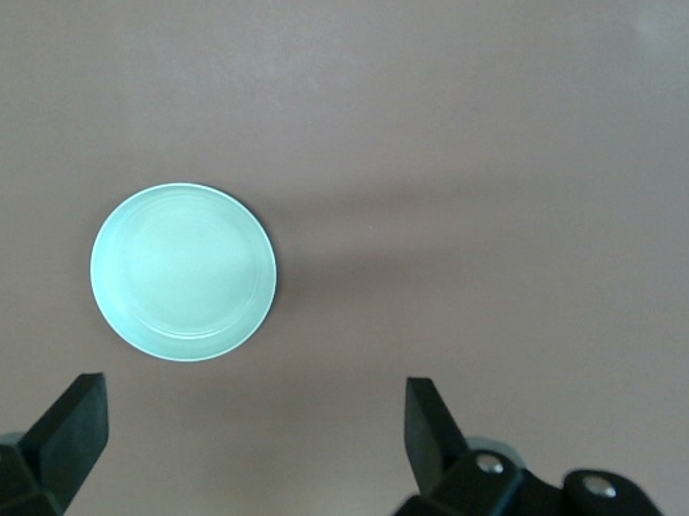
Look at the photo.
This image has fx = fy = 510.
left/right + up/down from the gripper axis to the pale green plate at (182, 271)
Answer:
The alignment correction needed for the pale green plate at (182, 271) in gripper coordinates is 10.9 centimeters left and 6.1 centimeters down.
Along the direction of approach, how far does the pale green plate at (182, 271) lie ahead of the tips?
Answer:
To be level with the pale green plate at (182, 271), the gripper must still advance 39.4 centimeters.
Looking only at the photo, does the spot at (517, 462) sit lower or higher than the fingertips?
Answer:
In the photo, the spot at (517, 462) appears lower than the fingertips.
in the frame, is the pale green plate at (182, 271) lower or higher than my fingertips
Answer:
The pale green plate at (182, 271) is higher in the frame.
